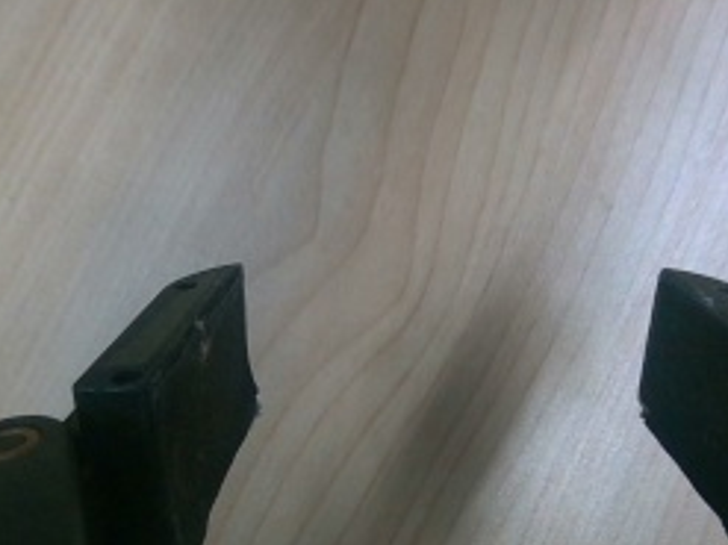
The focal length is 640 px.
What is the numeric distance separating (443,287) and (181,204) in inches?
2.60

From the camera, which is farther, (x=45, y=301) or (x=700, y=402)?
(x=45, y=301)

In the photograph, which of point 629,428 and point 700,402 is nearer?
point 700,402

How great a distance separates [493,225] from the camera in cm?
14.7

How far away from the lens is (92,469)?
71 mm

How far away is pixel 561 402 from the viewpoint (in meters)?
0.144

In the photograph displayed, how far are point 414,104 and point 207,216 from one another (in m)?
0.056

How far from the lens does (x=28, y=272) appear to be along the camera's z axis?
6.32 inches

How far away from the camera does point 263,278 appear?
0.502 ft

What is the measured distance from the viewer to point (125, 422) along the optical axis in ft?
0.228

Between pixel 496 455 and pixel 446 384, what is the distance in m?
0.020

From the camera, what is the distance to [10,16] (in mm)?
165

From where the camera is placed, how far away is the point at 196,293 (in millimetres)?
93

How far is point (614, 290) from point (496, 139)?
4.4cm

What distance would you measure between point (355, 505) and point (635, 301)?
80 mm

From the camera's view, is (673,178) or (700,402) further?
(673,178)

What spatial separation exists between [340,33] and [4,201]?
3.65 inches

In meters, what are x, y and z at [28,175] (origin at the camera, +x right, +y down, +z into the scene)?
(-0.083, -0.024, 0.162)

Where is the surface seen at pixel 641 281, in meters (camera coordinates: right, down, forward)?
(0.063, 0.002, 0.143)

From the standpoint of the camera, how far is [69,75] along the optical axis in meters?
0.162

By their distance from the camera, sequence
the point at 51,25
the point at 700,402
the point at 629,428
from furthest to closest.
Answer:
the point at 51,25, the point at 629,428, the point at 700,402

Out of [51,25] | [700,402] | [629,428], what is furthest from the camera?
[51,25]

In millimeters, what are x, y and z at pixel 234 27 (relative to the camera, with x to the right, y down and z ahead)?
(-31, -59, 157)
